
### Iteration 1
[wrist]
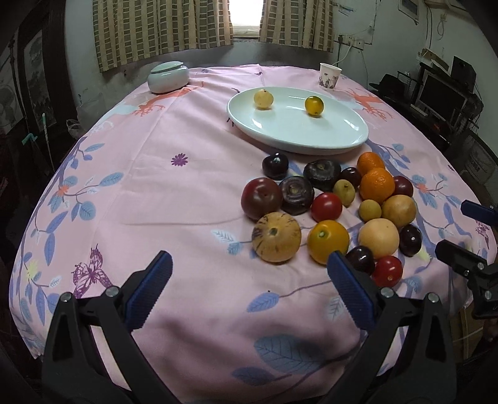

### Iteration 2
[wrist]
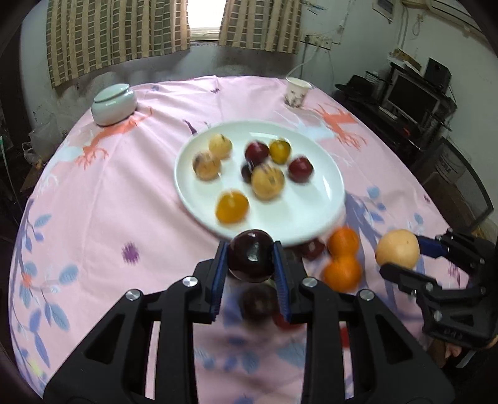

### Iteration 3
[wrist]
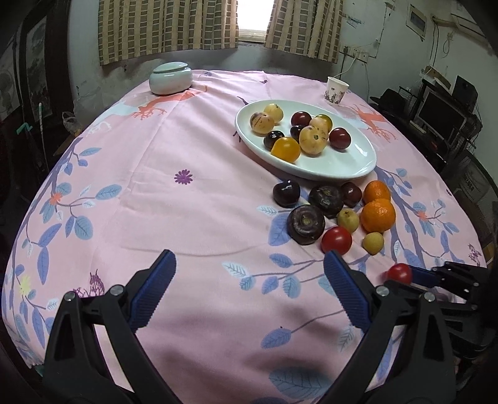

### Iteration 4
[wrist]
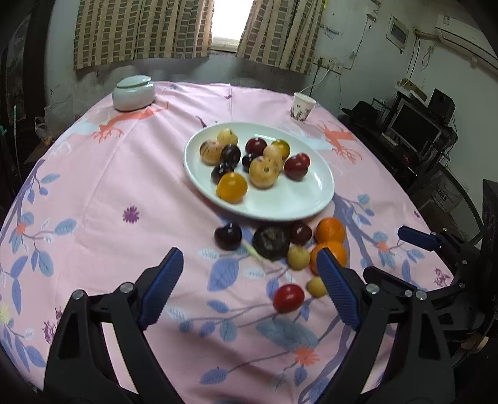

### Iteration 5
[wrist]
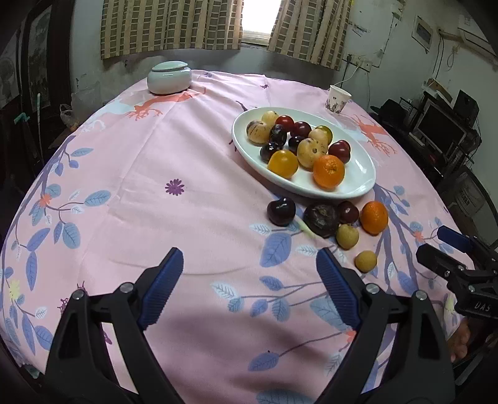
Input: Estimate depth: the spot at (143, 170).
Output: around 0.239 m
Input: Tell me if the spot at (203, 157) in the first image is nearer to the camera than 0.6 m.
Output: yep
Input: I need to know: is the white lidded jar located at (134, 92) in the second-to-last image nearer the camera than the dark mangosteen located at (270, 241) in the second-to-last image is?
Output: nope
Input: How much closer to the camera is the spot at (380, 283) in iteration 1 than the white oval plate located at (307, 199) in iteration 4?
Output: 0.176 m
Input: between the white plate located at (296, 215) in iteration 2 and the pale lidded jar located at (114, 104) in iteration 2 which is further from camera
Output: the pale lidded jar
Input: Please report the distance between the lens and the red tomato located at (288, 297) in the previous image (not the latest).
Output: around 0.167 m
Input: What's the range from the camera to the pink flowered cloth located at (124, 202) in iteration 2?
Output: around 0.242 m
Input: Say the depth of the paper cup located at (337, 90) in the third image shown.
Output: around 0.468 m
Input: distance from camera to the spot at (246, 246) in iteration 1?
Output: around 0.170 m
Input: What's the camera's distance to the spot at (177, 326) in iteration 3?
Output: around 0.121 m
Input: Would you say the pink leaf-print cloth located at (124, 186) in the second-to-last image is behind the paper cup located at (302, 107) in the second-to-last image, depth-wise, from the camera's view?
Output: nope
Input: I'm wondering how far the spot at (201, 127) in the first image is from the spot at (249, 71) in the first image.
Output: around 0.435 m
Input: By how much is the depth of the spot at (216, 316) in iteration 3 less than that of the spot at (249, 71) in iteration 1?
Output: 0.451 m
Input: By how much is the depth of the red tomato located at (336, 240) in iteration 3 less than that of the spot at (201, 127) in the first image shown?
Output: 0.143 m
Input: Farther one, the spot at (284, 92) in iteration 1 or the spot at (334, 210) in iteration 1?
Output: the spot at (284, 92) in iteration 1
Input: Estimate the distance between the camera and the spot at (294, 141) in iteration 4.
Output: around 0.388 m
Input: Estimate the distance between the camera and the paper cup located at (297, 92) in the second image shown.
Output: around 0.445 m
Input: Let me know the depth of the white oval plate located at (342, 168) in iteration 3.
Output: around 0.281 m
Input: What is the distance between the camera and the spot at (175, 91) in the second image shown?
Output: around 0.506 m
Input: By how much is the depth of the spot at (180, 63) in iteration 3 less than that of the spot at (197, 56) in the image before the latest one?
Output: 0.396 m
